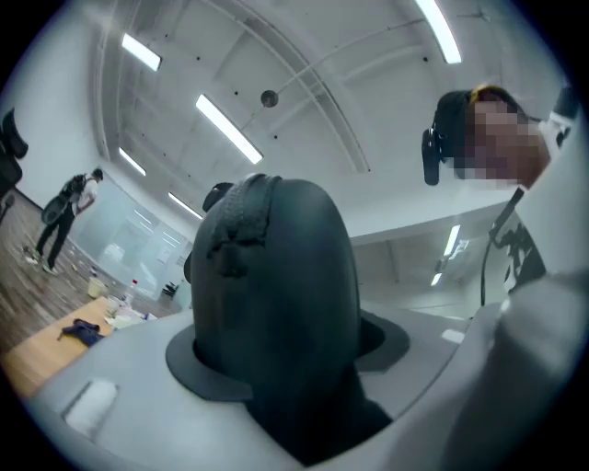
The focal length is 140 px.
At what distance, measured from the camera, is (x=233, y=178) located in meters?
3.378

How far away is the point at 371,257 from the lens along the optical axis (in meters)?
3.966

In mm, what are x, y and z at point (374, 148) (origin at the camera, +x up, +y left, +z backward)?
(1298, -1289, -1785)

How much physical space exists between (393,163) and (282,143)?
1.934m

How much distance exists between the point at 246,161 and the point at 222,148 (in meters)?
0.642

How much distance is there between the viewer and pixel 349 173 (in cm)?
241.9

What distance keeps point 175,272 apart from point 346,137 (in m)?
6.179

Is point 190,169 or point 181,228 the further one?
point 181,228

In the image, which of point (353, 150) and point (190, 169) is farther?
point (190, 169)

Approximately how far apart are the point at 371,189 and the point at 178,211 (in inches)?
228.95

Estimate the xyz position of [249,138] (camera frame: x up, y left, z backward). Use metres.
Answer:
(1.826, 0.813, -2.356)

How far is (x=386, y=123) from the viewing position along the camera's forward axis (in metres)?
1.428

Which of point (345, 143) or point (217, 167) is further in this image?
point (217, 167)

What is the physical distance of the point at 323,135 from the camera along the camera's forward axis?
78.95 inches

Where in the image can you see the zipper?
(240, 212)

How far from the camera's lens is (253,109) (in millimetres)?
1874

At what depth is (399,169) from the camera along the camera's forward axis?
1642 millimetres

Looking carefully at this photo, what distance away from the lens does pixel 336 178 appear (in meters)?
2.601
